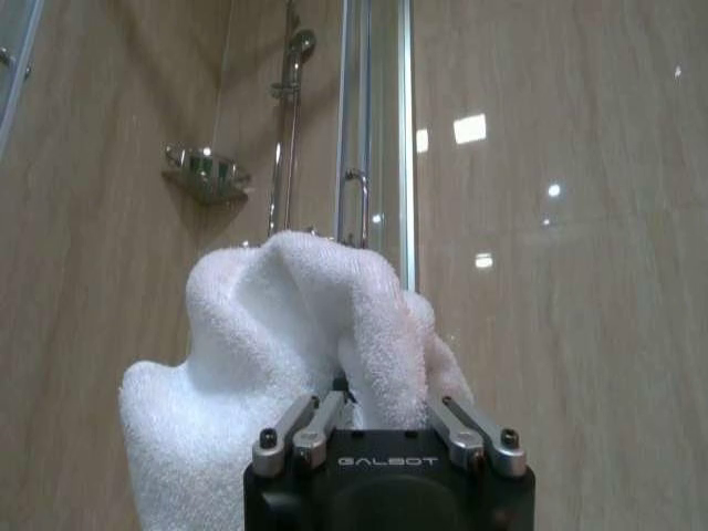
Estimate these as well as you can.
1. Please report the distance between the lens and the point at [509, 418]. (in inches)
About 29 in.
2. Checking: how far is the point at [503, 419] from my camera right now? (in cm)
About 75 cm.
